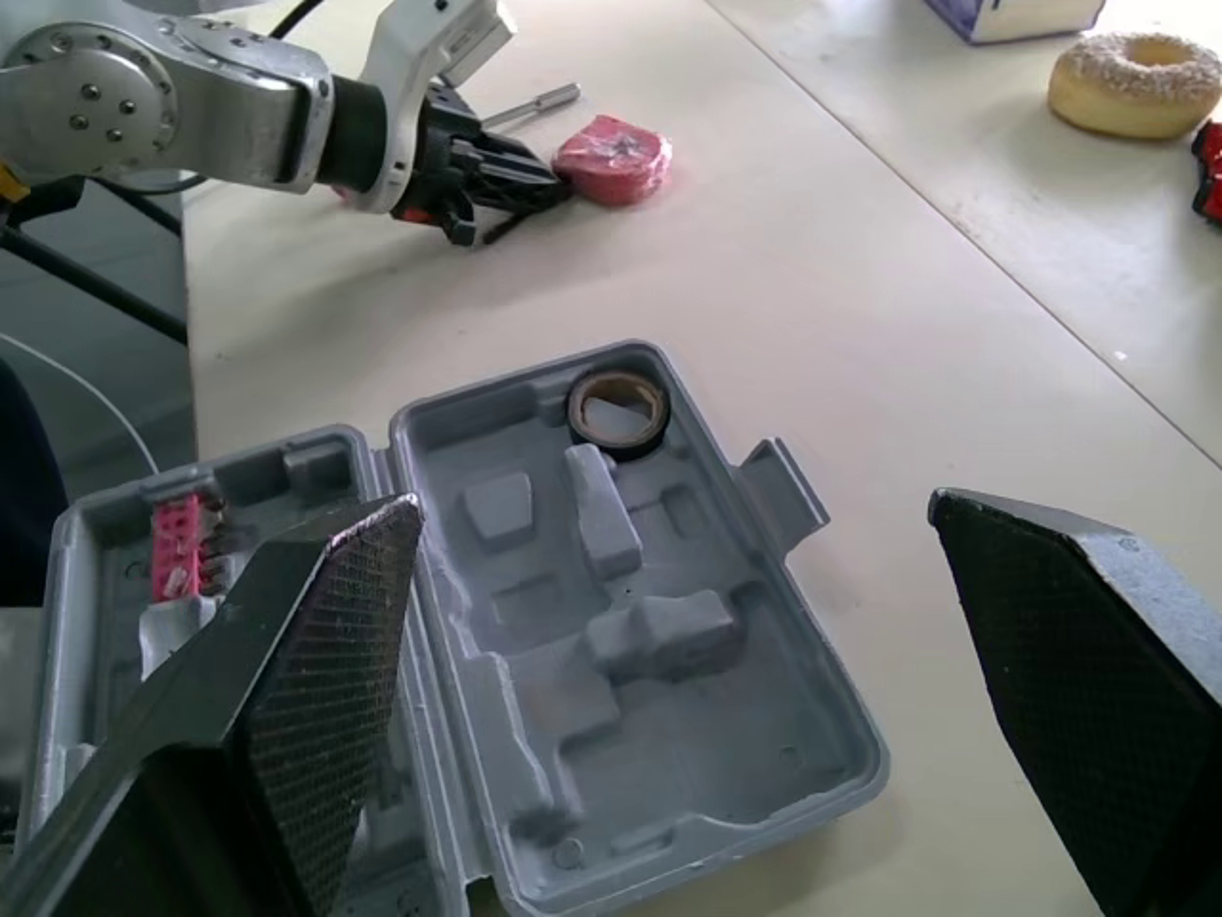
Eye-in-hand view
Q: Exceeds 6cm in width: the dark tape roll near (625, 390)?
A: no
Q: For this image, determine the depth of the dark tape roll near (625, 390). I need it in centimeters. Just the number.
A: 31.9
